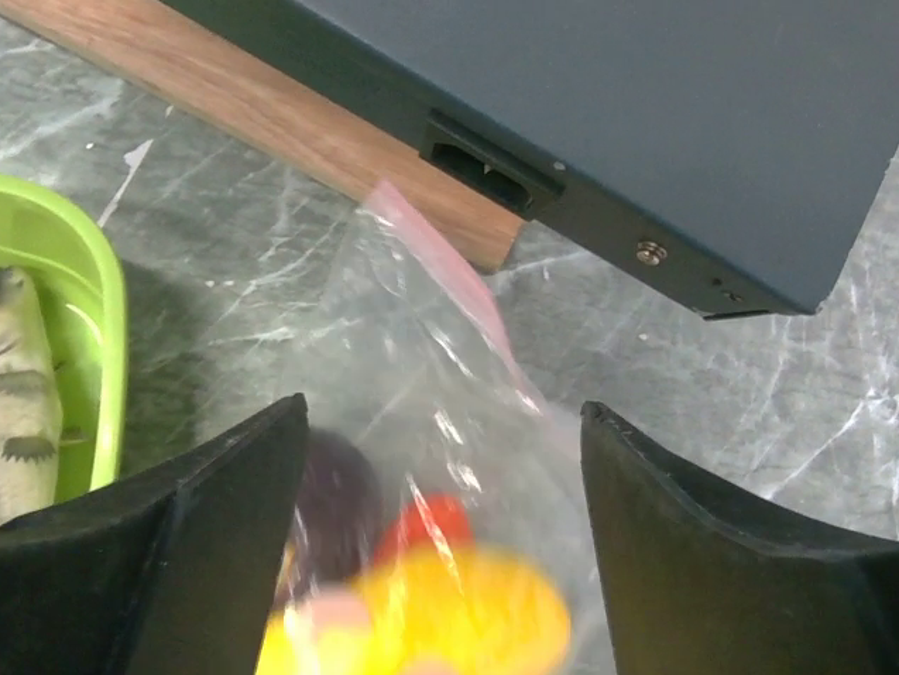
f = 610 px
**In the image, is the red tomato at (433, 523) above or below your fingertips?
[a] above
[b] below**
[b] below

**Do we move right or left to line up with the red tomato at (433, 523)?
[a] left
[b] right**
[a] left

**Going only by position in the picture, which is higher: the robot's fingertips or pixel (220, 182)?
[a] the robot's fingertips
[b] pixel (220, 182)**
[b] pixel (220, 182)

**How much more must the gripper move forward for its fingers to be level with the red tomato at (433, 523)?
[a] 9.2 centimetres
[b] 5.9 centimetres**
[b] 5.9 centimetres

